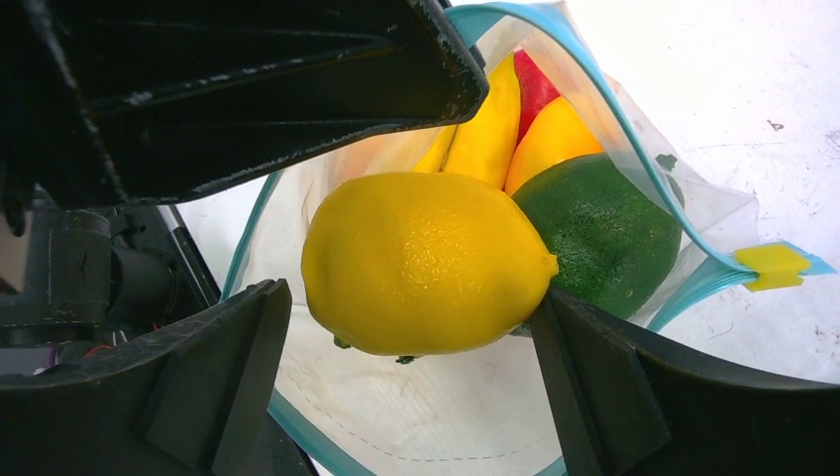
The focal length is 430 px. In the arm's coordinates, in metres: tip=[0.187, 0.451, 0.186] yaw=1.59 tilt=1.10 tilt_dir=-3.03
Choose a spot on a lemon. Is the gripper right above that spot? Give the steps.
Lemon: pixel (430, 265)
Going straight down, the gripper lands at: (408, 290)
Error right in the picture ≈ 0.012 m
Error up in the picture ≈ 0.003 m
Picture right, in the arm's axes = (cos(yaw), sin(yaw)) = (cos(1.59), sin(1.59)) = (-0.019, 1.000)
Picture up, in the arm's axes = (-sin(yaw), cos(yaw)) = (-1.000, -0.019)
Move = error right · picture right + error up · picture up = 0.012 · (-0.019, 1.000) + 0.003 · (-1.000, -0.019) = (-0.003, 0.012) m
Target = tip + move = (0.187, 0.451) + (-0.003, 0.012) = (0.184, 0.463) m
Length of the move = √((-0.003)² + 0.012²) = 0.012 m
Lined up (within 0.02 m)? 0.012 < 0.02, so yes
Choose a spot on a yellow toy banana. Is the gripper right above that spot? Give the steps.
Yellow toy banana: pixel (479, 156)
Going straight down, the gripper lands at: (408, 290)
Error right in the picture ≈ 0.024 m
Error up in the picture ≈ 0.077 m
Picture right, in the arm's axes = (cos(yaw), sin(yaw)) = (cos(1.59), sin(1.59)) = (-0.019, 1.000)
Picture up, in the arm's axes = (-sin(yaw), cos(yaw)) = (-1.000, -0.019)
Move = error right · picture right + error up · picture up = 0.024 · (-0.019, 1.000) + 0.077 · (-1.000, -0.019) = (-0.077, 0.023) m
Target = tip + move = (0.187, 0.451) + (-0.077, 0.023) = (0.110, 0.474) m
Length of the move = √((-0.077)² + 0.023²) = 0.080 m
Lined up (within 0.02 m)? 0.080 ≥ 0.02, so no
